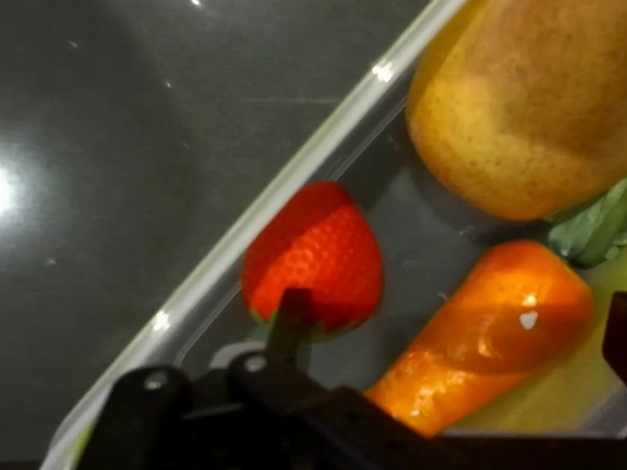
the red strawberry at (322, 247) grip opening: 1.6 in.
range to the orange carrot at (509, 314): 6.7 in.
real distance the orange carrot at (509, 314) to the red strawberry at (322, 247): 2.5 in.
